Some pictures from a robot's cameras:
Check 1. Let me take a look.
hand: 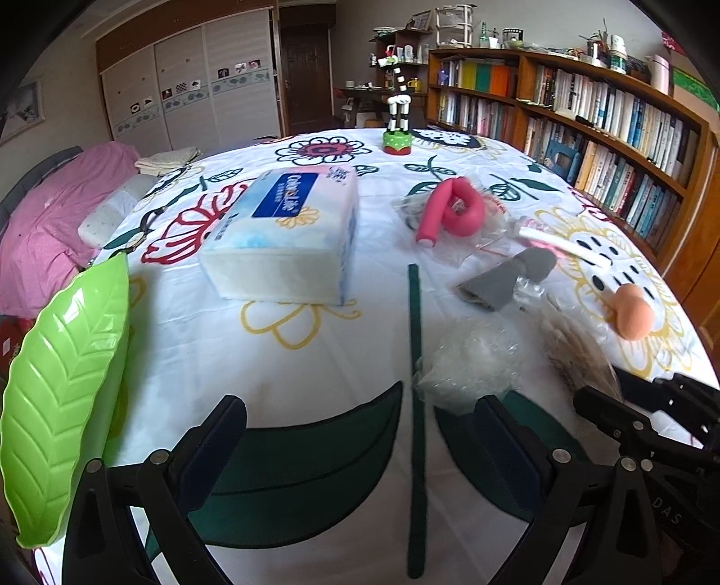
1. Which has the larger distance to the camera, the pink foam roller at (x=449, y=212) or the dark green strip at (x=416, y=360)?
the pink foam roller
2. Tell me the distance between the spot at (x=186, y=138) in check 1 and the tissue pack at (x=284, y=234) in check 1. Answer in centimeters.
379.5 cm
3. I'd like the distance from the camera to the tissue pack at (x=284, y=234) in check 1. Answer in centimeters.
14.7 cm
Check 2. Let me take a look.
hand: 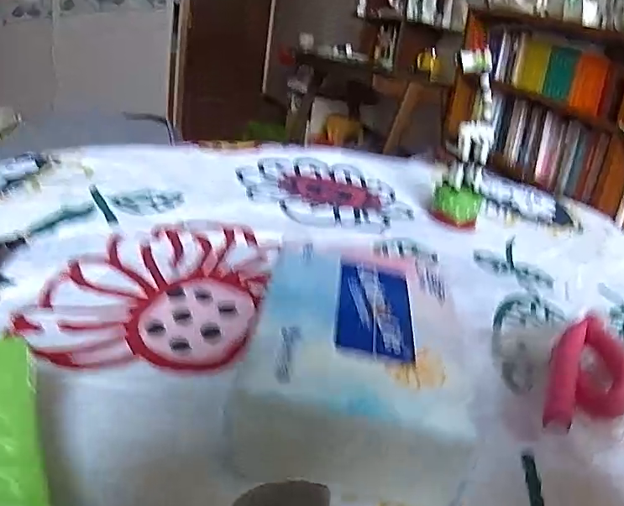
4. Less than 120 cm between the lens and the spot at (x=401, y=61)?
no
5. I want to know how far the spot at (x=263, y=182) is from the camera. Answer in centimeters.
47.8 cm
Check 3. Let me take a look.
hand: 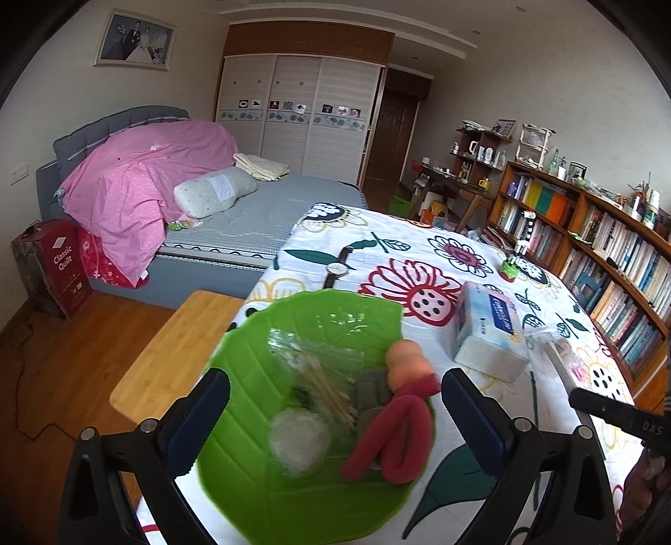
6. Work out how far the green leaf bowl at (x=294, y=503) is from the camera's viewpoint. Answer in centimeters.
13.3 cm
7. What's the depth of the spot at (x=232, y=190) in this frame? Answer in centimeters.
140.9 cm
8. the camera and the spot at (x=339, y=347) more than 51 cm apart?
no
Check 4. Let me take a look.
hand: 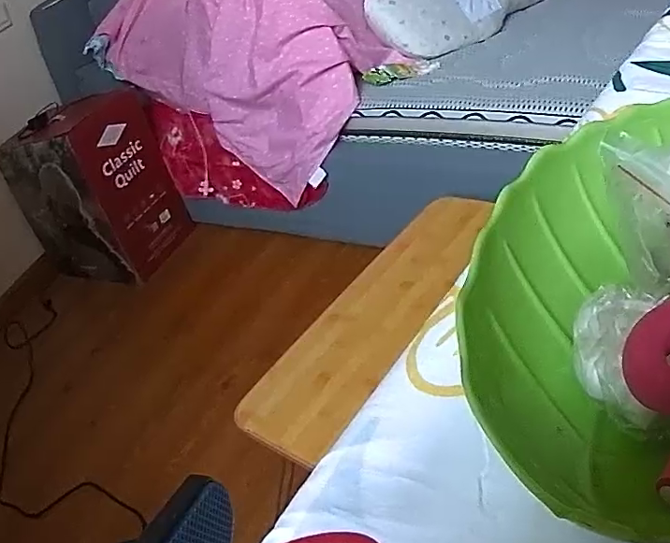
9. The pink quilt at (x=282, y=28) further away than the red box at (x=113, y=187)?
no
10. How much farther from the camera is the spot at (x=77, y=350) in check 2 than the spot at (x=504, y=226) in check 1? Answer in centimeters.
4.3 cm
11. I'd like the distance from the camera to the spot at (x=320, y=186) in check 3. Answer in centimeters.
209.9 cm
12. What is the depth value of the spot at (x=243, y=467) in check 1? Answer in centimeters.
11.5 cm
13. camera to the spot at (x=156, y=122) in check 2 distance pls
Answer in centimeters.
225.9 cm
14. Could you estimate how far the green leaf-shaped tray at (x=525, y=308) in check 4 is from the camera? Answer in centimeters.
20.1 cm
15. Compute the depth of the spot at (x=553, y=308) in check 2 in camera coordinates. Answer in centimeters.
36.3 cm
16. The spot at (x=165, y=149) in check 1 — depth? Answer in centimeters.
236.3 cm
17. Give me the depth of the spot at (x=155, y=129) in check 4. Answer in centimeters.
168.1 cm
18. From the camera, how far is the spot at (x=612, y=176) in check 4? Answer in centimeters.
20.5 cm
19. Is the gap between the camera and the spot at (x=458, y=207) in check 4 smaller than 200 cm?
yes
